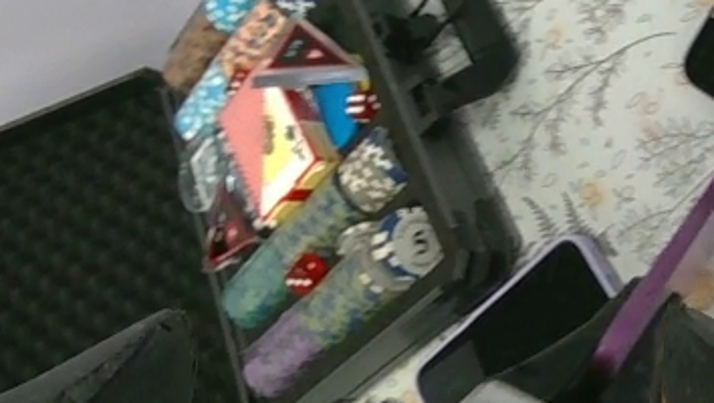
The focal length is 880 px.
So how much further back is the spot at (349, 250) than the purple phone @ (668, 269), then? 204 millimetres
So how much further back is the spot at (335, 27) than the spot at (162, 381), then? 432 millimetres
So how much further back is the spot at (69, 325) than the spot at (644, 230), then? 226 millimetres
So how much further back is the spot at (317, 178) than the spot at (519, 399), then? 335 millimetres
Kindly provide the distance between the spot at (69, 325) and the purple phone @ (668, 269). 481 millimetres
